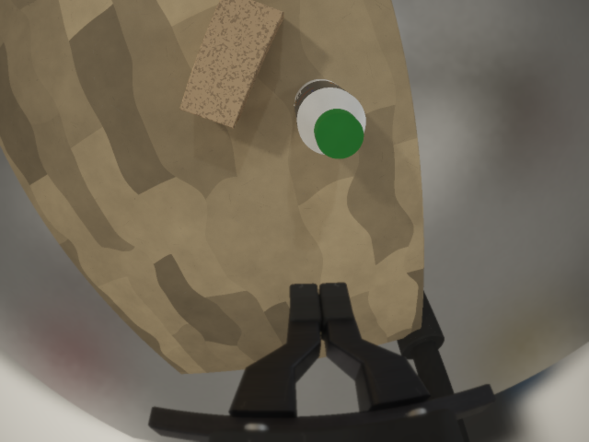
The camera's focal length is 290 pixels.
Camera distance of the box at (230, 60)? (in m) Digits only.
0.20
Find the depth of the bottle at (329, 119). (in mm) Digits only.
165
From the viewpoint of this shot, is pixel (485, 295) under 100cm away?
No
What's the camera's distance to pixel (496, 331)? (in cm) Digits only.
187
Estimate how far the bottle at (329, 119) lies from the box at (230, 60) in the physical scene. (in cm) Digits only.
10
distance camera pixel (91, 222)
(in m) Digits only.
0.32
